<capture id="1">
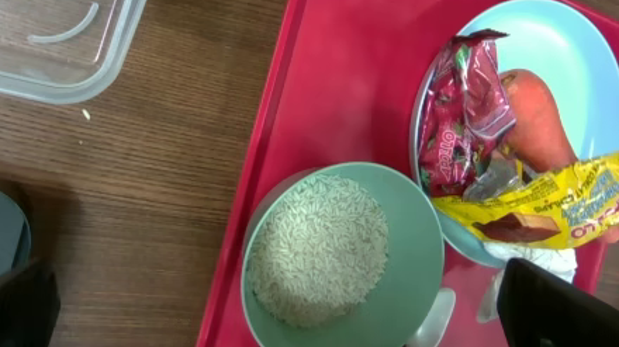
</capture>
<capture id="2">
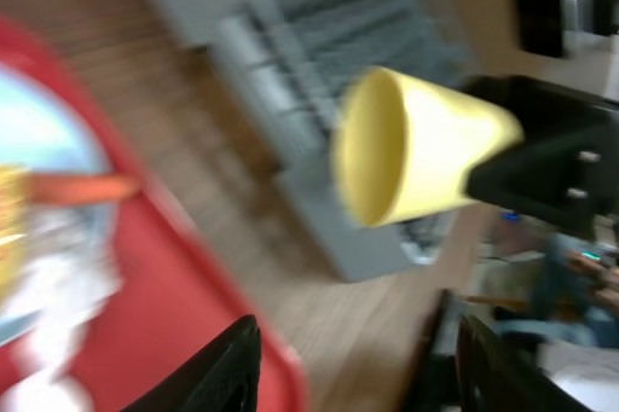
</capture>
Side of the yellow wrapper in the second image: left.
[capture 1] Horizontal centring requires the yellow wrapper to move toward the left.
